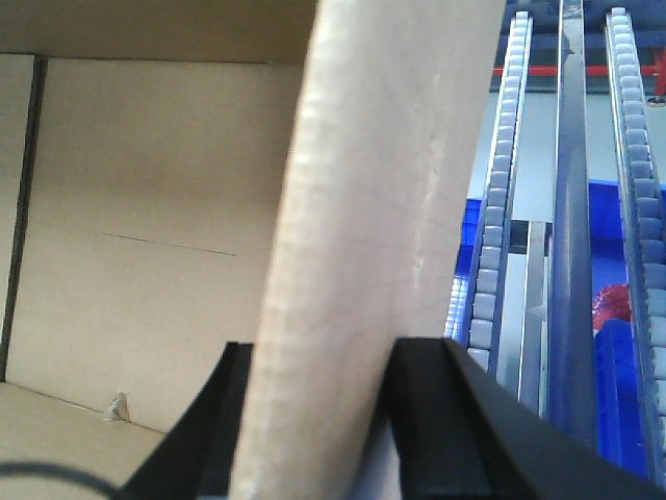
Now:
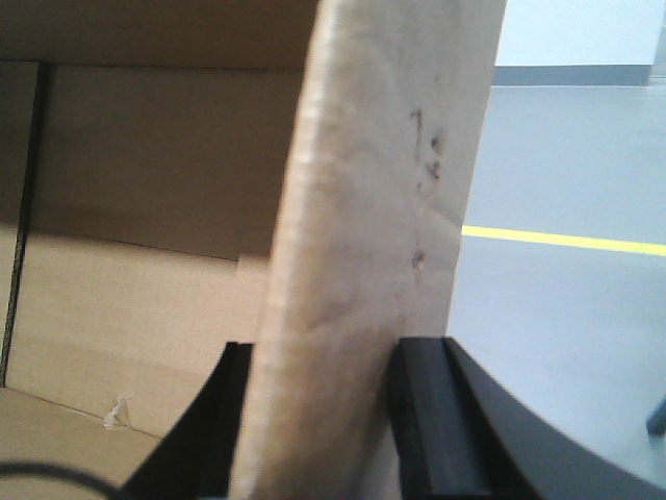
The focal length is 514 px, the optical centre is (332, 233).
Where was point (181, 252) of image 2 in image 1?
[181, 249]
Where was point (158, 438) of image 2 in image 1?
[158, 432]
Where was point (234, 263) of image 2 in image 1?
[233, 257]
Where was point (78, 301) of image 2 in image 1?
[78, 299]
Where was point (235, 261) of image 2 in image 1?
[234, 256]
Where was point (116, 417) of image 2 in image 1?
[115, 411]
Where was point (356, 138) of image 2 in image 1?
moved
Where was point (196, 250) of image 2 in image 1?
[196, 247]
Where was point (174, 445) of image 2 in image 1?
on the gripper
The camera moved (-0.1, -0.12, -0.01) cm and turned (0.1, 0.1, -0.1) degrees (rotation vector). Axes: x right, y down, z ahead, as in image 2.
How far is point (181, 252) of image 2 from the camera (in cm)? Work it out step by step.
Match in image 1: (181, 249)
Lens distortion: small
Corrected for the turn = (181, 249) rotated by (-0.1, -0.1, 0.1) degrees = (180, 250)
Disparity in y = 250 − 252 = -2 px, too small to triangulate
Estimated depth ≈ 35.4 cm
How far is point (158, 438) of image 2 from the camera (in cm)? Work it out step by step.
Match in image 1: (158, 432)
Lens distortion: small
Corrected for the turn = (158, 432) rotated by (-0.1, -0.1, 0.1) degrees = (157, 433)
Disparity in y = 433 − 438 = -5 px, too small to triangulate
Estimated depth ≈ 36.0 cm
